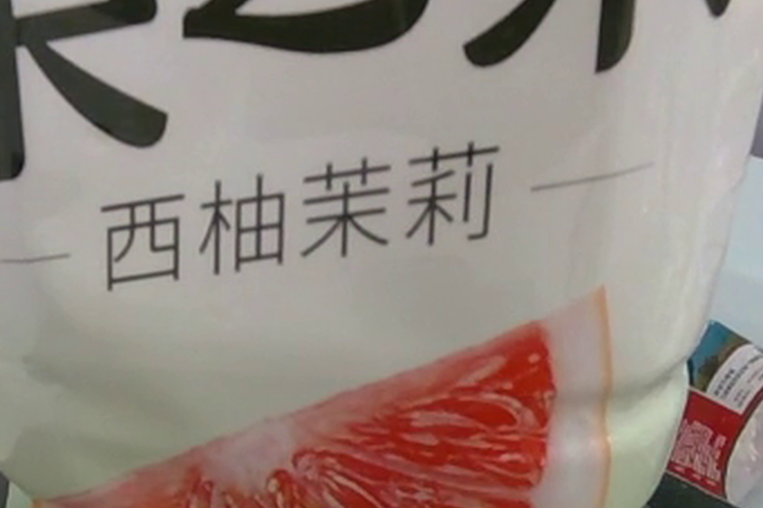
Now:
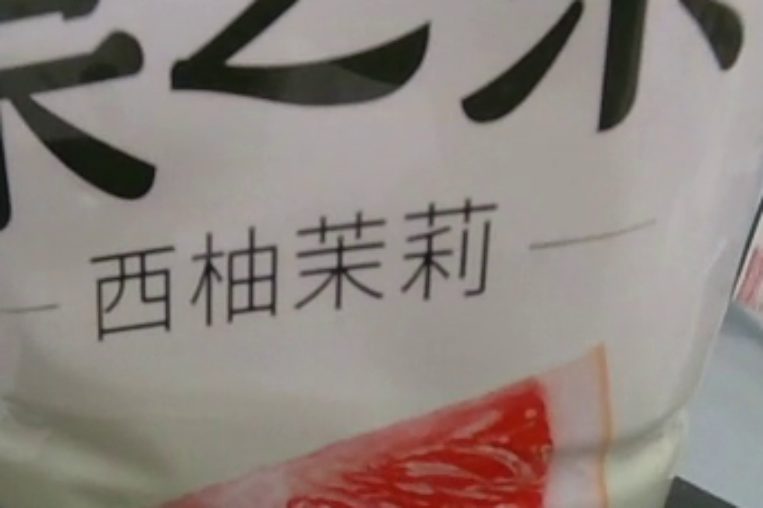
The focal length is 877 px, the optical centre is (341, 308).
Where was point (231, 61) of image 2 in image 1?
moved
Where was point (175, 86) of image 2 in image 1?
moved
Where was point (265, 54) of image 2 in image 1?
moved
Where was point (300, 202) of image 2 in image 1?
moved
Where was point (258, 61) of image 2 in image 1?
moved
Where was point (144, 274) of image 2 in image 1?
moved
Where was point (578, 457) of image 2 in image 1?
moved
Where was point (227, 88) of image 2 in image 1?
moved
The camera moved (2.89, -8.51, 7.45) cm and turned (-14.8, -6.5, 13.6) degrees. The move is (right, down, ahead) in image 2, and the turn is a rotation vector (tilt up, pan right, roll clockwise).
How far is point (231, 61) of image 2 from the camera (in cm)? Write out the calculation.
Same point in image 1: it moved, so can't triangulate
Depth ≈ 6.1 cm
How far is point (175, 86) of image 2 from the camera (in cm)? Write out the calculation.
Same point in image 1: it moved, so can't triangulate
Depth ≈ 6.2 cm
